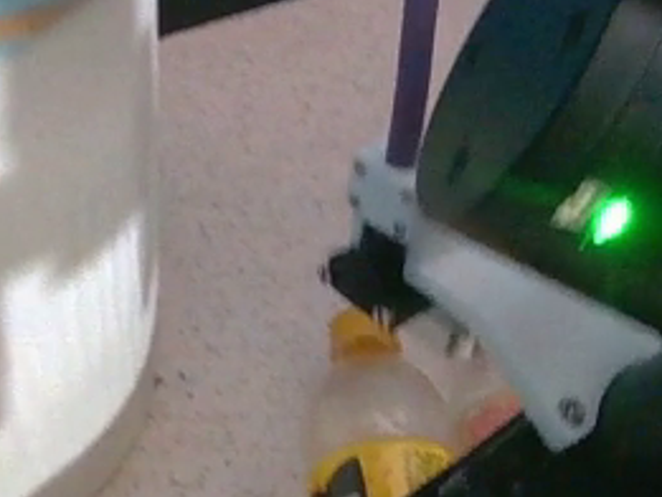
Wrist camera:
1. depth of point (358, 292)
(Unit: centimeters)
25.3 centimeters
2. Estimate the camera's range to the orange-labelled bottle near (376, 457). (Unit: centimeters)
37.9 centimeters
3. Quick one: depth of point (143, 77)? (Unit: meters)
0.316 meters
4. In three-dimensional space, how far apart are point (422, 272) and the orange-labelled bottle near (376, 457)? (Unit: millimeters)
162 millimeters
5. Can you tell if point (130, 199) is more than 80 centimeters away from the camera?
No
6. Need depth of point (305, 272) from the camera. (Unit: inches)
20.7 inches
